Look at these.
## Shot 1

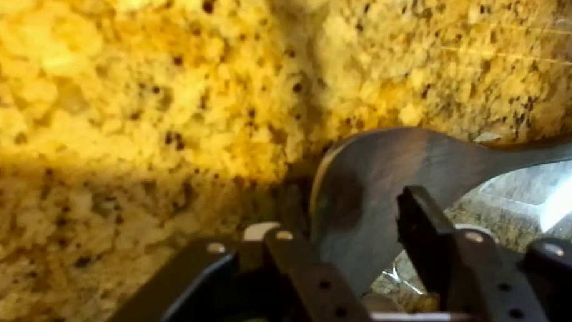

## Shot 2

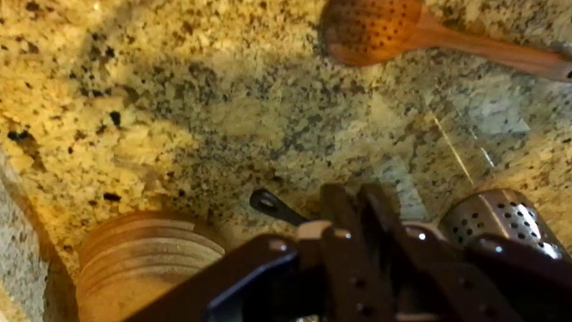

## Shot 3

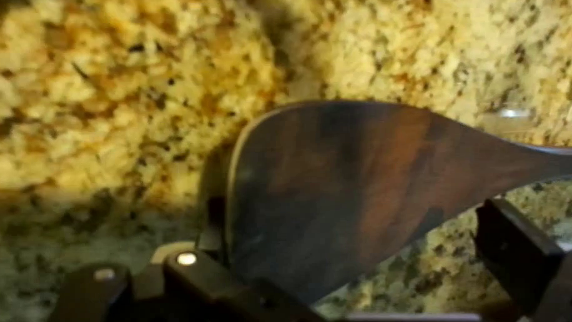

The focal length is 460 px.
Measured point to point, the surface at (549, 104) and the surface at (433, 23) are 74mm apart.
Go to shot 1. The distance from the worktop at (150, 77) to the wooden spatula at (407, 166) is 109mm.
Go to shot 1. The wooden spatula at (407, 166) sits 189mm from the camera.
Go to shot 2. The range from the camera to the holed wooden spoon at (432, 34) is 400mm.
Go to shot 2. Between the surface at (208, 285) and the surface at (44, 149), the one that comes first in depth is the surface at (208, 285).
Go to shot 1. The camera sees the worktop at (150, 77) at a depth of 131mm.
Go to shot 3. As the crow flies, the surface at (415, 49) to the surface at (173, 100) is 87mm.
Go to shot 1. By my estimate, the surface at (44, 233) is 126mm from the camera.
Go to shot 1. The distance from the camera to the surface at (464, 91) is 220mm.
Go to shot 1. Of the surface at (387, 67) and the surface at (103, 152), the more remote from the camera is the surface at (387, 67).
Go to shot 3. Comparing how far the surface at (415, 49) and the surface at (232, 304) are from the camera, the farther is the surface at (415, 49).
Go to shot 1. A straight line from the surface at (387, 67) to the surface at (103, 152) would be 114mm long.
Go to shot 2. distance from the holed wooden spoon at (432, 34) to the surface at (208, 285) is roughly 357mm
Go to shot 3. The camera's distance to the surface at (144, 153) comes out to 140mm.
